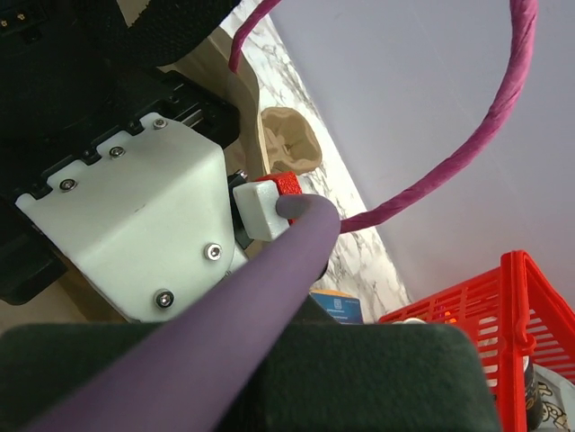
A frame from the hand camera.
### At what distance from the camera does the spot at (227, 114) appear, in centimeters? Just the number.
15.4

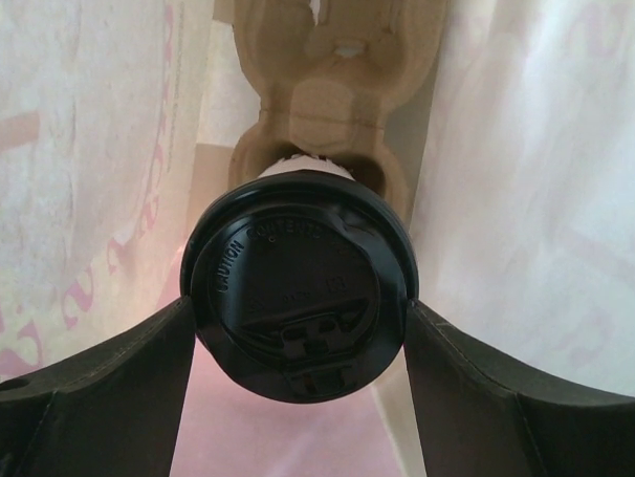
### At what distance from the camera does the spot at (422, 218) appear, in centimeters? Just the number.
25.4

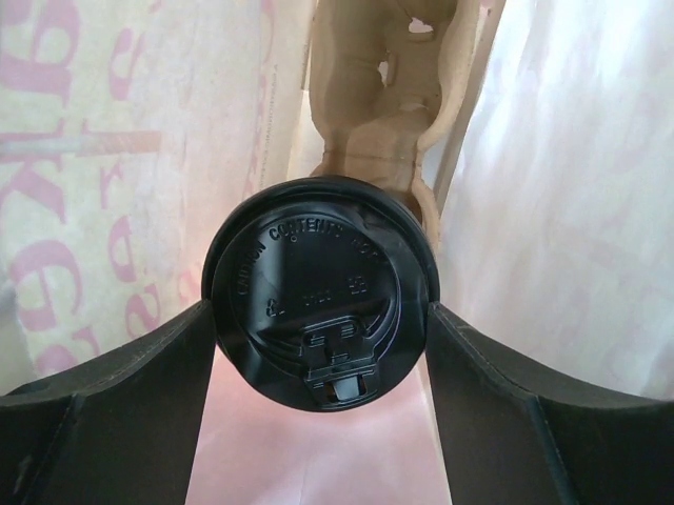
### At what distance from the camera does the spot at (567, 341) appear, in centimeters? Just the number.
27.6

